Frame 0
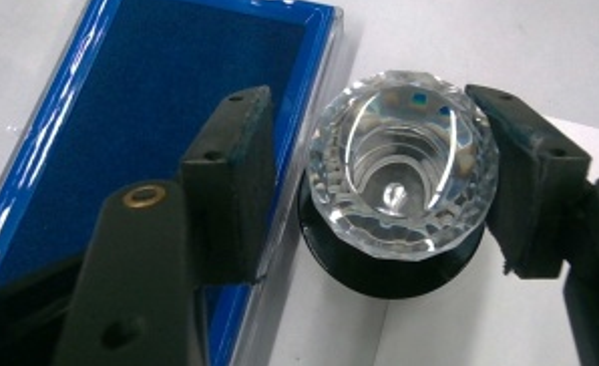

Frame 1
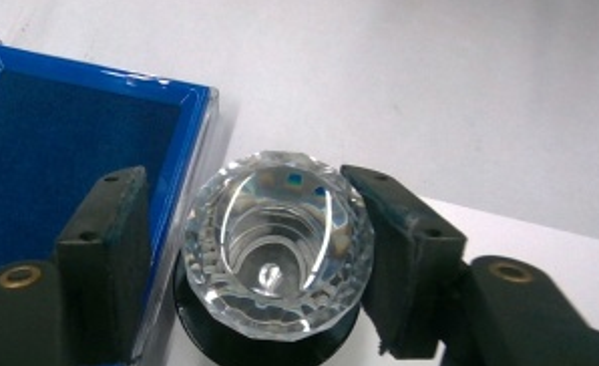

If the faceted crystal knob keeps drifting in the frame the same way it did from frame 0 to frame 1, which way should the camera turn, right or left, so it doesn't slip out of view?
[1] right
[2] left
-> [2]
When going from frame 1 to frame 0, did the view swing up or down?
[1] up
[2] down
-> [2]
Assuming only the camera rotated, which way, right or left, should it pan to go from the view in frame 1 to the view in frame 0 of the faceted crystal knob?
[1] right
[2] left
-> [2]
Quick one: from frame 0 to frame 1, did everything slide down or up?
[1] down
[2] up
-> [1]
